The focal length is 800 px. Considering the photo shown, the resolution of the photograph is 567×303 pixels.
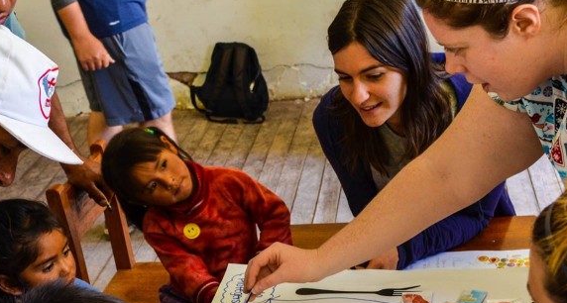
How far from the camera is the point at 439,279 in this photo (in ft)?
5.01

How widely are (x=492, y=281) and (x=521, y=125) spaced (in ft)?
0.95

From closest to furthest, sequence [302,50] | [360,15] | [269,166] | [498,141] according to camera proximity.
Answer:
[498,141] < [360,15] < [269,166] < [302,50]

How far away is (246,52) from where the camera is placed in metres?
4.43

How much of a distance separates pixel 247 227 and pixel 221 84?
250 cm

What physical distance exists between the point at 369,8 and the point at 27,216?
94cm

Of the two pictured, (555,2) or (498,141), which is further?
(498,141)

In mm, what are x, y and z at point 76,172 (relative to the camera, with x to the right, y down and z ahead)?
(-531, 55, 2024)

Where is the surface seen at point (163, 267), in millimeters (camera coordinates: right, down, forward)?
(-315, 305, 2068)

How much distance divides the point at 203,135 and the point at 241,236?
2.37 metres

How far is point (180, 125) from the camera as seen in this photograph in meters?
4.53

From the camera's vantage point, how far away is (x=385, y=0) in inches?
77.2

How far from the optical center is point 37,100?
126cm

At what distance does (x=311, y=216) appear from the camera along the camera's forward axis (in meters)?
3.30

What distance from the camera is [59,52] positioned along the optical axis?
15.3ft

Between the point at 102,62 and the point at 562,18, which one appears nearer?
the point at 562,18

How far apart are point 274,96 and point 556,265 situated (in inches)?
151

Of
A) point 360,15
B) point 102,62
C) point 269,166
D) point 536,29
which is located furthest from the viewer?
point 269,166

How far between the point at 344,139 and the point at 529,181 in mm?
1591

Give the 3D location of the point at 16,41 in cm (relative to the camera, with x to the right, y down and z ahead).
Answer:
(-43, -18, 127)

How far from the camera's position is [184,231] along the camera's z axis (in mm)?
1952

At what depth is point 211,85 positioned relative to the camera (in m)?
4.49

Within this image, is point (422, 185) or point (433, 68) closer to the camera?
point (422, 185)
